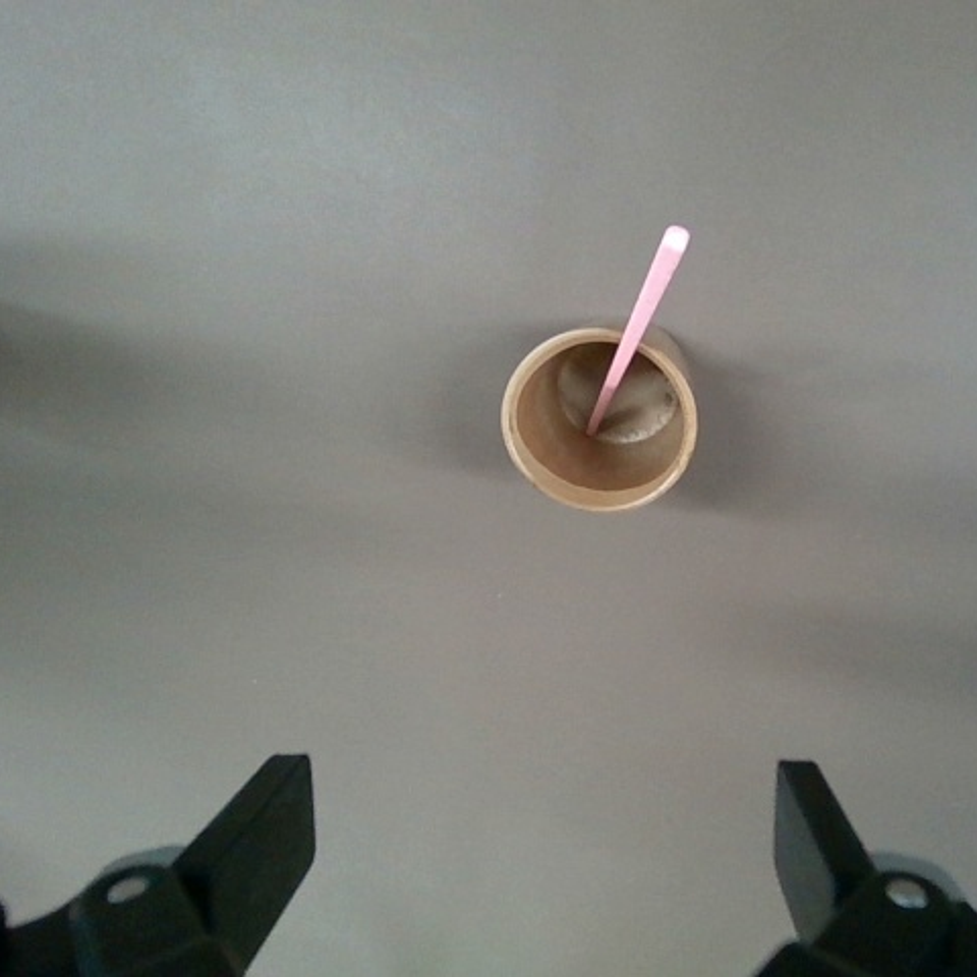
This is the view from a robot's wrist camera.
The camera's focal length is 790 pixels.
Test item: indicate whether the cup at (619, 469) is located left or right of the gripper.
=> right
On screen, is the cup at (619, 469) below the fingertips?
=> no
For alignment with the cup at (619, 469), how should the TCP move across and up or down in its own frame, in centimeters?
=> right 2.1 cm, up 4.3 cm
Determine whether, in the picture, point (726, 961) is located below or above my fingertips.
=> below
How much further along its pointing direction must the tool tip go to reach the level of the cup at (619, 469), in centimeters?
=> about 24.6 cm
